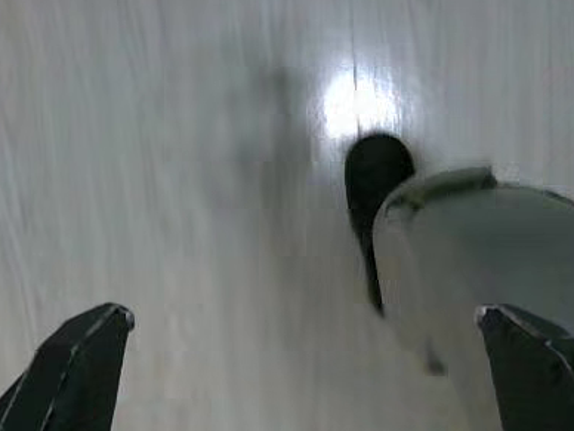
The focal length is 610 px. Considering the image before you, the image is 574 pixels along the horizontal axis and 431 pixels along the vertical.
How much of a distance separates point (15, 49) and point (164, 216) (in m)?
0.238

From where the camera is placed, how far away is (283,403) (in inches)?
27.55

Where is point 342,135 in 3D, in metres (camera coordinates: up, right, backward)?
(0.082, 0.056, -0.627)

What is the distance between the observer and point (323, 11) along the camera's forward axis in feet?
1.994

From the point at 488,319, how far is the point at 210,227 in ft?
1.891

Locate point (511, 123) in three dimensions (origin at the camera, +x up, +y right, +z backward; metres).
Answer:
(0.091, 0.223, -0.611)

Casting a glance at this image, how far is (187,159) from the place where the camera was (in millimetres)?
649

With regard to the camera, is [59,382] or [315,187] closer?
[59,382]

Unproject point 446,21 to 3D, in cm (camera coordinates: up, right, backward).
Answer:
(18.9, 15.4, -59.9)

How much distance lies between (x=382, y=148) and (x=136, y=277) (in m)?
0.310

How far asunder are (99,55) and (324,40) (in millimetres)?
236

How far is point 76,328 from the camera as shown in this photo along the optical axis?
9.3cm

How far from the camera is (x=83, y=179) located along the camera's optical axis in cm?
66.3

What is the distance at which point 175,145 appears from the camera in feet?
2.121

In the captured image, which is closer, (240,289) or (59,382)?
(59,382)

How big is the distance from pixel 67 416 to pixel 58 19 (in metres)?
0.632

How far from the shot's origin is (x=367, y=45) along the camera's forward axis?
1.998ft

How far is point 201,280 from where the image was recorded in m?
0.681

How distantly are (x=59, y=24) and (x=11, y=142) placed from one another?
0.140m

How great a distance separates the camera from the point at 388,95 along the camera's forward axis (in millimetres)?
616
